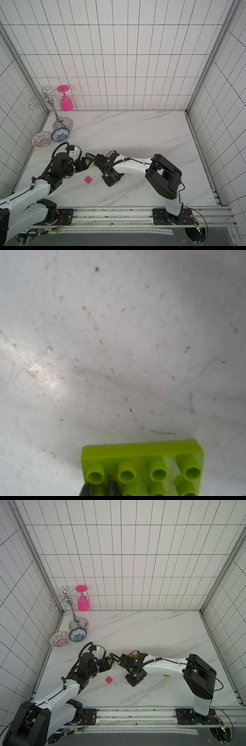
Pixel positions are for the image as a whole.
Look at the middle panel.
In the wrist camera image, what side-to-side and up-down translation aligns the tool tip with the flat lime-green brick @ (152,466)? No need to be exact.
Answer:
Move the gripper 1 in right and 1 in up.
